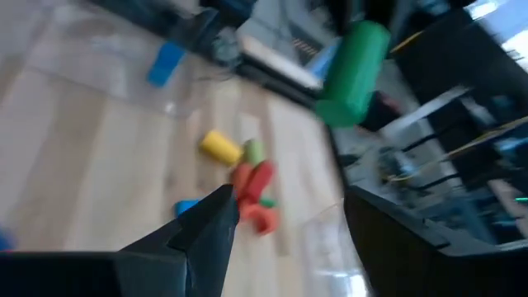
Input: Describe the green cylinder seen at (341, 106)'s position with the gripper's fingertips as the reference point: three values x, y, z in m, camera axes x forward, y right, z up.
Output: (0.038, 0.029, 0.043)
